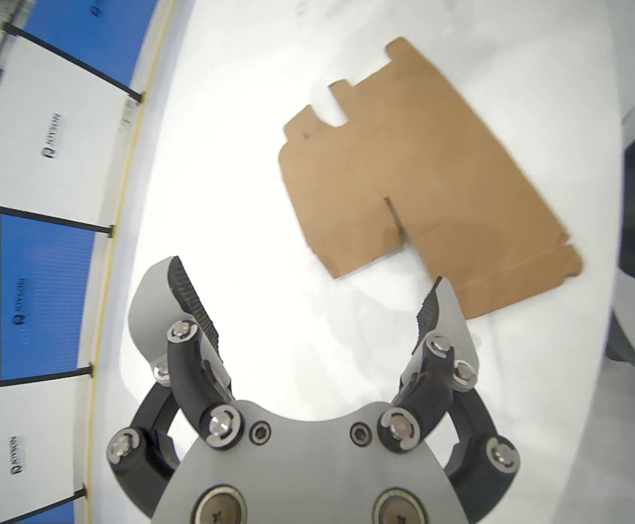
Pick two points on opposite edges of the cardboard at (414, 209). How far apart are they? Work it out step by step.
Actual size ≈ 15.2 cm
Opposite edges: (331, 273), (500, 144)
Size in pixels = √((500 - 331)² + (273 - 144)²) = 213 px
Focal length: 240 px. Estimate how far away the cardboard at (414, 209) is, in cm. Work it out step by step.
Distance = focal length · actual size / size in pixels = 240 · 15.2 / 213 = 17.1 cm
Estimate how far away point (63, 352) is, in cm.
209.9
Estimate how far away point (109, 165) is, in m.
2.253
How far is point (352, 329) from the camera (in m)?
0.195
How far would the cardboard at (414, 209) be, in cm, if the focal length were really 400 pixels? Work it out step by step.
Distance = focal length · actual size / size in pixels = 400 · 15.2 / 213 = 28.5 cm
